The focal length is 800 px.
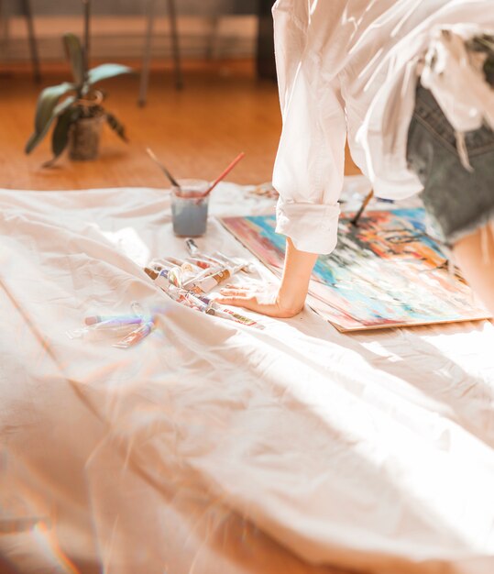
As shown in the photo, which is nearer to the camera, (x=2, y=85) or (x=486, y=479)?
(x=486, y=479)

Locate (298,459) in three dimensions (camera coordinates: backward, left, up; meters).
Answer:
(-1.06, -0.07, -0.23)

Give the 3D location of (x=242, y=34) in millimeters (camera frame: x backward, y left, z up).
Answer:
(-4262, 24, 1341)

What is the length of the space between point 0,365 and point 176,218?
677 mm

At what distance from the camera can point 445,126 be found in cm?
96

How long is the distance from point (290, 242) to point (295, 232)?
5 centimetres

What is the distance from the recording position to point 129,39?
4.09 meters

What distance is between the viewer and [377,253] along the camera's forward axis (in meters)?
1.78

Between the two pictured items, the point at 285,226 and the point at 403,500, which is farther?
the point at 285,226

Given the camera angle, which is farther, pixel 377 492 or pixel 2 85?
pixel 2 85

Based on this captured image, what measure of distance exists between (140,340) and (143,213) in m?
0.73

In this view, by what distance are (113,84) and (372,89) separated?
2.89 meters

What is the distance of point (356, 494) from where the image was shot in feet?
3.27

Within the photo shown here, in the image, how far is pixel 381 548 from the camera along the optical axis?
0.91 meters

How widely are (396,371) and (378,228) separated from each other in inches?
26.8

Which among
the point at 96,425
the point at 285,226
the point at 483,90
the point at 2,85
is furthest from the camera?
the point at 2,85

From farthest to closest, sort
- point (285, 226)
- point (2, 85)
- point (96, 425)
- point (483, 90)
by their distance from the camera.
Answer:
point (2, 85), point (285, 226), point (96, 425), point (483, 90)

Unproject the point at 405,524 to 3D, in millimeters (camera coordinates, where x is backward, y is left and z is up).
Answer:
(-959, -190, -283)

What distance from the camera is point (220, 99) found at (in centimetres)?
358

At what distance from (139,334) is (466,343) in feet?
1.87

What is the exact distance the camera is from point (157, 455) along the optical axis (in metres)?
1.06

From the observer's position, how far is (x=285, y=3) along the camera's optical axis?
1.27 metres

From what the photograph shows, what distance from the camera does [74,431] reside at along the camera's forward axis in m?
1.11
